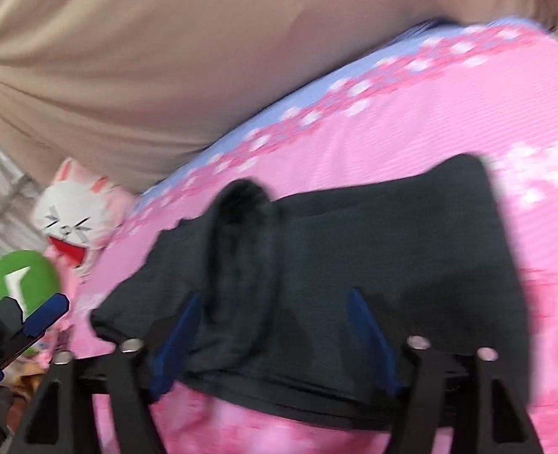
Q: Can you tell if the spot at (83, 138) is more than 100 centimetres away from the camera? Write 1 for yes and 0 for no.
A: 0
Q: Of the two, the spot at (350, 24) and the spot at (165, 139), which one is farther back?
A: The spot at (165, 139).
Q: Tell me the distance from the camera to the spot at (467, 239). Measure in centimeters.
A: Around 12.2 centimetres.
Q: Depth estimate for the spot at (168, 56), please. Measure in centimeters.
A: Around 35.6 centimetres.
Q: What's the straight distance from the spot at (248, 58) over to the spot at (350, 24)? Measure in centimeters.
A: Around 18.5 centimetres.
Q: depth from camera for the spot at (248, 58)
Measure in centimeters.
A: Around 37.4 centimetres.
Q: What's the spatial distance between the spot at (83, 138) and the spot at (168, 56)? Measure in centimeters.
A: Around 40.9 centimetres.
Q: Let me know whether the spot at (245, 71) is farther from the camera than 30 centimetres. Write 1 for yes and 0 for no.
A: 1
